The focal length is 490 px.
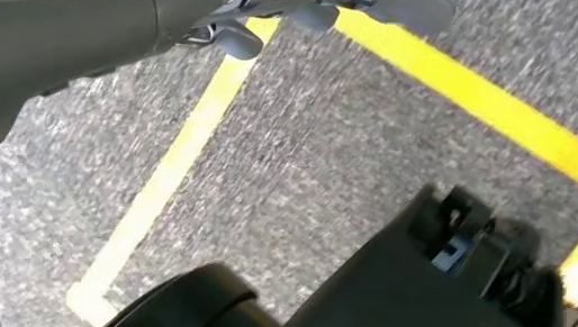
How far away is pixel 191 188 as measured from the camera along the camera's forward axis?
25.25 inches

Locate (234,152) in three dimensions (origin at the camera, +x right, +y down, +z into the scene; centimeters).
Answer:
(-7.0, -1.5, 62.9)

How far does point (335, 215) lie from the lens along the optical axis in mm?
594

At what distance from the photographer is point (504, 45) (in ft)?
1.817

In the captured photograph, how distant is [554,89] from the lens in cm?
54.0

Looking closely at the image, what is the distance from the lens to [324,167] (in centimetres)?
60.0

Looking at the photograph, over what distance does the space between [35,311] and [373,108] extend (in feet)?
1.801

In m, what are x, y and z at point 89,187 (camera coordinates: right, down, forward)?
(-0.279, 0.033, 0.678)

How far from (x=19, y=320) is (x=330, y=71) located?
561 mm

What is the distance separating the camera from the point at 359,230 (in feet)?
1.930

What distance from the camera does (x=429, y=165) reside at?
0.570 meters

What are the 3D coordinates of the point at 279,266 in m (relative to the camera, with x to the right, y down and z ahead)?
(-0.012, 0.128, 0.609)

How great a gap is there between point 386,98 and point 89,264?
458 mm

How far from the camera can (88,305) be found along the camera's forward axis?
2.202ft

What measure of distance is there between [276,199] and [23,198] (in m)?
0.381

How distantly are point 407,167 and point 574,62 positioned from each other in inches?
8.57

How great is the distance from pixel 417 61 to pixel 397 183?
14.9 centimetres

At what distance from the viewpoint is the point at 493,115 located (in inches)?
21.84
